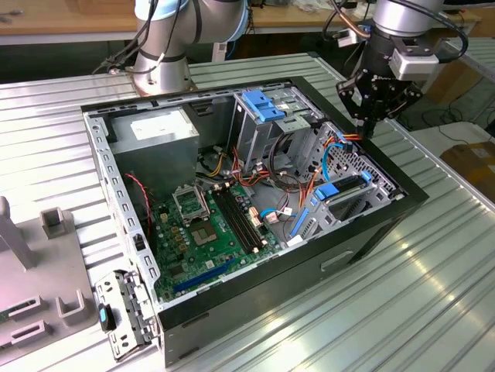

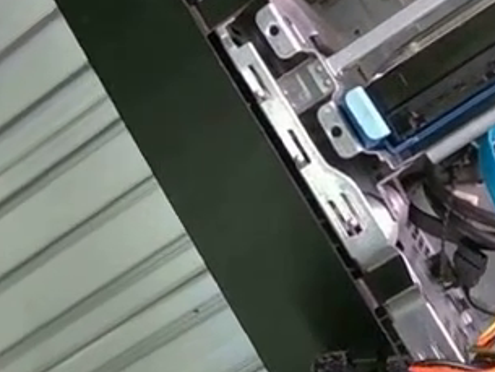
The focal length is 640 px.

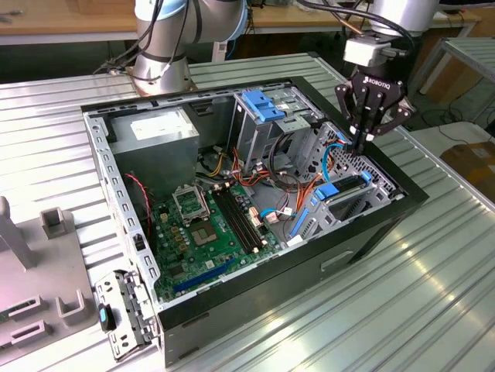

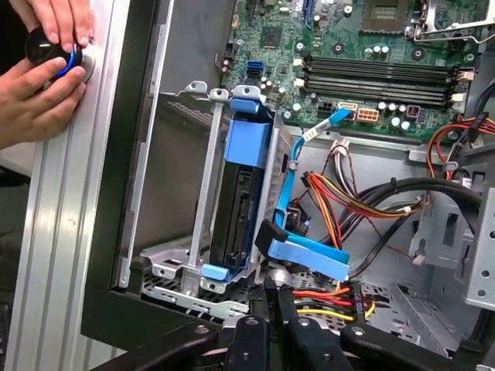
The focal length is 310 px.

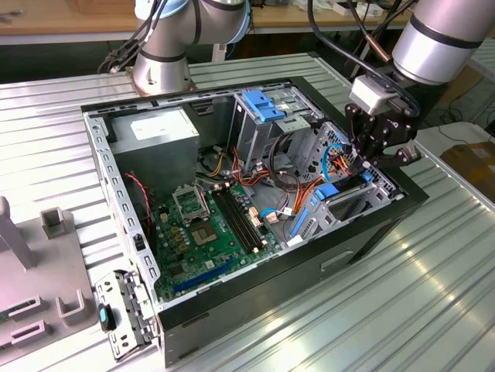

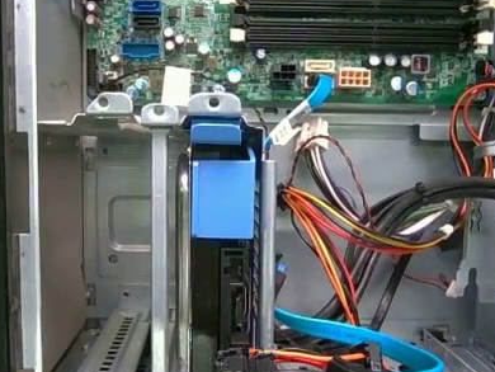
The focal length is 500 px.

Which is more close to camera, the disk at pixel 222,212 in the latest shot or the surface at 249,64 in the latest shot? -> The disk at pixel 222,212 in the latest shot is the nearer one.
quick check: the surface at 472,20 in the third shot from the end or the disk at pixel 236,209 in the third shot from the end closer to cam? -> Closer: the disk at pixel 236,209 in the third shot from the end
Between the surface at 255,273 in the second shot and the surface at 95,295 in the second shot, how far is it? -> About 24.3 centimeters apart.
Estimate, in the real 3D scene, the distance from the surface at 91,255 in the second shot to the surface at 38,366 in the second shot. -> About 8.0 centimeters, straight-line.
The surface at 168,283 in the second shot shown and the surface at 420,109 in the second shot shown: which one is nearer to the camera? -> It's the surface at 420,109 in the second shot shown.
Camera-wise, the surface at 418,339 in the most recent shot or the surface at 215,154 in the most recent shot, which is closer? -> Looks like the surface at 215,154 in the most recent shot.
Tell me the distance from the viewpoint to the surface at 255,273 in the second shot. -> Close to 18.6 centimeters.
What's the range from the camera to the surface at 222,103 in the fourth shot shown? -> Approximately 19.8 centimeters.
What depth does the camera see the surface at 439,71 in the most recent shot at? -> About 31.6 centimeters from the camera.
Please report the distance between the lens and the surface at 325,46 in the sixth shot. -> The depth is 30.4 centimeters.
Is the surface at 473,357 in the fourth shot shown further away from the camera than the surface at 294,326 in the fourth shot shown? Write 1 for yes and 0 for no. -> 1
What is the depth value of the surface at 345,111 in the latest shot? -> Looks like 32.1 centimeters.
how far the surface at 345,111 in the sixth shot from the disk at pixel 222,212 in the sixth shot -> I get 17.7 centimeters.
